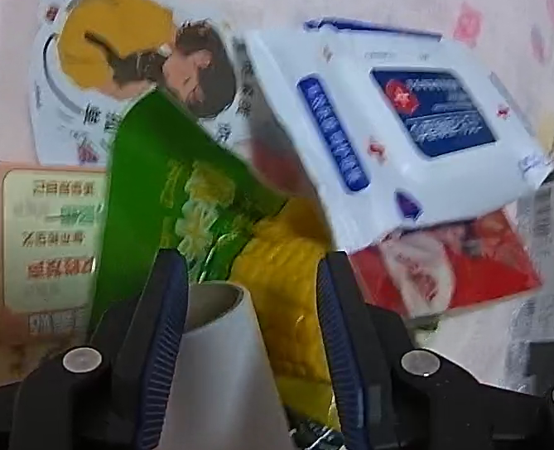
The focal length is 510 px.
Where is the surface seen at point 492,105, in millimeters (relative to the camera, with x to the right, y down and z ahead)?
(103, -53, 222)

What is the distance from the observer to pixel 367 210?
6.27 inches

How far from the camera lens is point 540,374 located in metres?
0.227

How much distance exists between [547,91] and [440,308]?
221 mm

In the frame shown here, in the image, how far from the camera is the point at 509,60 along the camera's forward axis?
11.05 inches

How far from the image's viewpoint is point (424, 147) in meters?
0.186

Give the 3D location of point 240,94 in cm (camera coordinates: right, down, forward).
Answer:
(-1.2, -4.4, 16.8)

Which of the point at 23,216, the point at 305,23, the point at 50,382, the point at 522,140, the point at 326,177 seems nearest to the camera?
the point at 50,382

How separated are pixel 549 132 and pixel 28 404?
13.19 inches

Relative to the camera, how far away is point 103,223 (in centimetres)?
13.7

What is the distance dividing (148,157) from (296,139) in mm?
46

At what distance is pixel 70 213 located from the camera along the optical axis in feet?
0.437

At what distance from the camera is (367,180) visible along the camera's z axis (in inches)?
6.45

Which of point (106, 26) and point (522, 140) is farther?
point (522, 140)

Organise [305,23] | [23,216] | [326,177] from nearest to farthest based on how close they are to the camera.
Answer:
[23,216] → [326,177] → [305,23]

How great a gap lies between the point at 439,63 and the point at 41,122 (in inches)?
6.60

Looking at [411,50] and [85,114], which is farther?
[411,50]

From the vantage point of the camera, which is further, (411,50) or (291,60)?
(411,50)

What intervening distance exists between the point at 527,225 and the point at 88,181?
23.2cm

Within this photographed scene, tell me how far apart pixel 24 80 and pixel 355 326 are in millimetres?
111

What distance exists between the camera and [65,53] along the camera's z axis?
13.6 cm

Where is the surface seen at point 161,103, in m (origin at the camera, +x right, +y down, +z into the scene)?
(-0.034, -0.035, 0.143)

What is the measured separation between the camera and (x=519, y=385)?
0.235m
